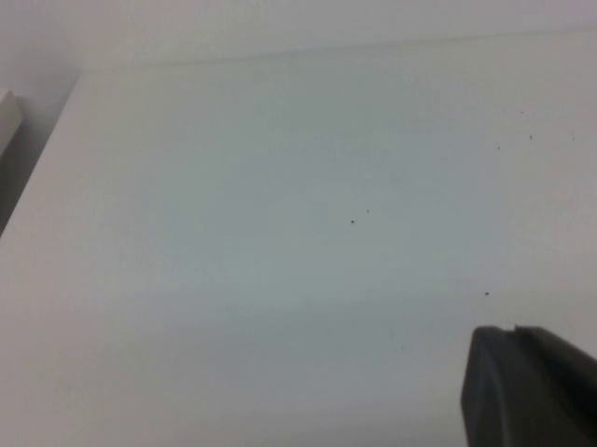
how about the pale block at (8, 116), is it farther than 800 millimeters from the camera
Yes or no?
No.

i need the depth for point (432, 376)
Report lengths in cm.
Roughly 28.5 centimeters.

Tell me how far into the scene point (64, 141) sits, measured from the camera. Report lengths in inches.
Roughly 19.3 inches.

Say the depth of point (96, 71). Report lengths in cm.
Roughly 58.2 centimeters.

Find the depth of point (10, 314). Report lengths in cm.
Roughly 34.2 centimeters.

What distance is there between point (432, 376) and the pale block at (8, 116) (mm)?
Roughly 492 millimeters.

